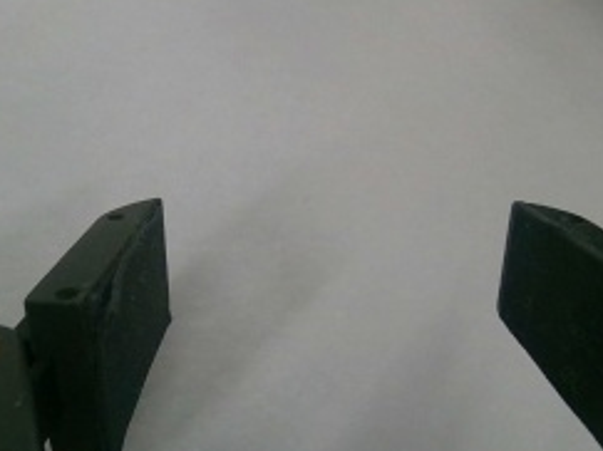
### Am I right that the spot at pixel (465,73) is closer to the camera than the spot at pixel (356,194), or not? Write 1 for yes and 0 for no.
0

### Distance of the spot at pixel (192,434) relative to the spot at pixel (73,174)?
6.9 cm

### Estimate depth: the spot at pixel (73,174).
13.1 cm

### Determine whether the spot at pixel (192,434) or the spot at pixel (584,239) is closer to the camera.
the spot at pixel (584,239)

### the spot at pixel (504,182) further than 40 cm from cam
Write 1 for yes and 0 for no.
0

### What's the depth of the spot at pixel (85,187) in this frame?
13.2 cm

